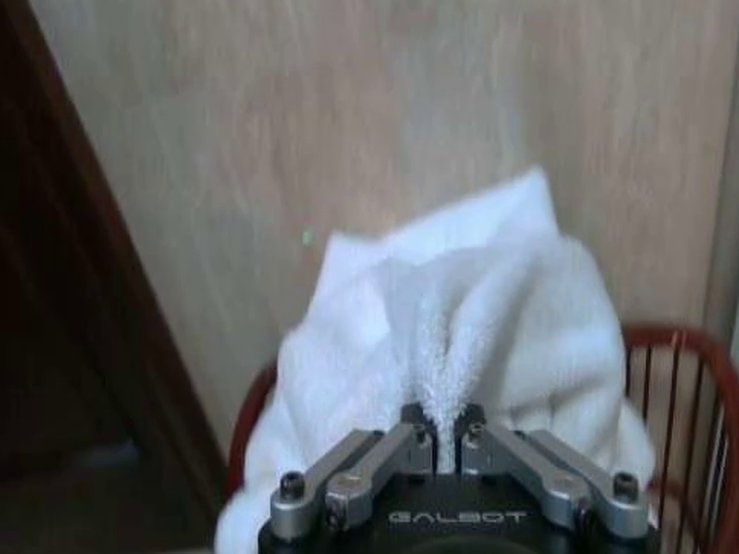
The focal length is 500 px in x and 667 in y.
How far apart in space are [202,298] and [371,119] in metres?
0.208

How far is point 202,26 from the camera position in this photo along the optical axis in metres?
0.356

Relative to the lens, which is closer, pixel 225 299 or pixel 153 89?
pixel 153 89

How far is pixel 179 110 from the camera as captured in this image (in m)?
0.387

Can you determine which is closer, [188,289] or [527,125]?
[527,125]

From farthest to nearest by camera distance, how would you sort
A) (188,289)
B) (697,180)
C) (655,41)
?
(188,289) → (697,180) → (655,41)

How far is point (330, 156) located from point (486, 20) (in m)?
0.139

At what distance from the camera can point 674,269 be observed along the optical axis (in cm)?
39.9

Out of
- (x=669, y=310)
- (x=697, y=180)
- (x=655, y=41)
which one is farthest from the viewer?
(x=669, y=310)

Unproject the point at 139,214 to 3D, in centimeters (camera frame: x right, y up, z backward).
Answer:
(-19.2, 4.0, -43.4)

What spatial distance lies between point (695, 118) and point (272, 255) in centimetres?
34.6

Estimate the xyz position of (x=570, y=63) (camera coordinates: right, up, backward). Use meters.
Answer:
(0.143, 0.115, -0.339)

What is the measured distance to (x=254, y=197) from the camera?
414 millimetres

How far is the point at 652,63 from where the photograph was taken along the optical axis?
33.2 centimetres

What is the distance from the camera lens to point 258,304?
1.517 feet

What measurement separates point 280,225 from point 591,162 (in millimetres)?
254

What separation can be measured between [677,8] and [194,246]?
0.399m

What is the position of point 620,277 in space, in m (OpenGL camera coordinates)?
(0.215, 0.000, -0.407)

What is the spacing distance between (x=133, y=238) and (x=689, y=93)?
0.455 m

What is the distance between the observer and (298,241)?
1.406 feet

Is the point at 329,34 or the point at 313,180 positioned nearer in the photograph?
the point at 329,34

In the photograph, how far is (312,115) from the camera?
0.378 metres

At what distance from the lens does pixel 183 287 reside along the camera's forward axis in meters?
0.465
